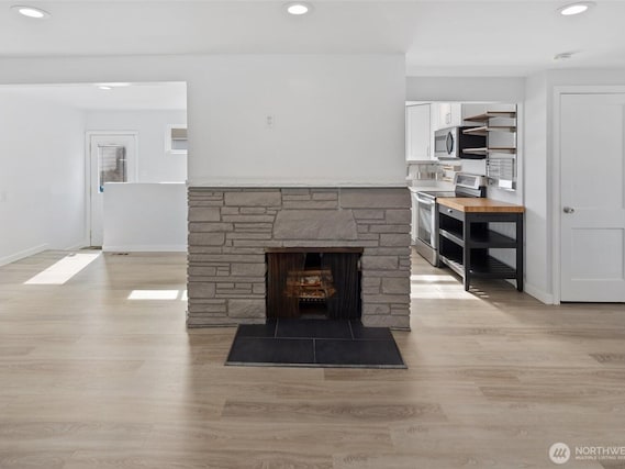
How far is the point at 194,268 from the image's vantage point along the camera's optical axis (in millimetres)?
4038

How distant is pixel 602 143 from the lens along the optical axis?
468 centimetres

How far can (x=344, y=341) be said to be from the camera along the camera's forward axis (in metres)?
3.72

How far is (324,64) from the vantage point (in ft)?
12.9

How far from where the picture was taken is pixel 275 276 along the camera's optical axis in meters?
4.24

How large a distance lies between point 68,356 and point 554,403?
9.09ft

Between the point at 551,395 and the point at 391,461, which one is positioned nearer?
the point at 391,461

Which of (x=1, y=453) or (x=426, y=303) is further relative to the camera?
(x=426, y=303)

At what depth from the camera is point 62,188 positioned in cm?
804

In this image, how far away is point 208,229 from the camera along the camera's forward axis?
402 centimetres

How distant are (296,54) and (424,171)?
16.5ft

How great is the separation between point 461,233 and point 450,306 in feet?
5.08

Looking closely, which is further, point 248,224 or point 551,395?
point 248,224

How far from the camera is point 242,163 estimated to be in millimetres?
3983

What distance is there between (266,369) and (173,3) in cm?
205

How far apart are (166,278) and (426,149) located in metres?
3.91

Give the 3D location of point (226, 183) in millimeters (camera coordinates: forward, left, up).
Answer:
(3976, 621, 366)

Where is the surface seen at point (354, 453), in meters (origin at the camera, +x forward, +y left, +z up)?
(2.23, -0.17, -0.88)

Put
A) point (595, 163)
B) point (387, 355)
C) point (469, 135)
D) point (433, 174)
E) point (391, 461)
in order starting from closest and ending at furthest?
point (391, 461)
point (387, 355)
point (595, 163)
point (469, 135)
point (433, 174)

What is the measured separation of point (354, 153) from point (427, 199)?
10.2 feet

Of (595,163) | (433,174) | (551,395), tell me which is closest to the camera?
(551,395)

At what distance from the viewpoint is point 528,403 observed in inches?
108

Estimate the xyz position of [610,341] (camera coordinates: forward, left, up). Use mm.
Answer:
(3768, -2007, -719)
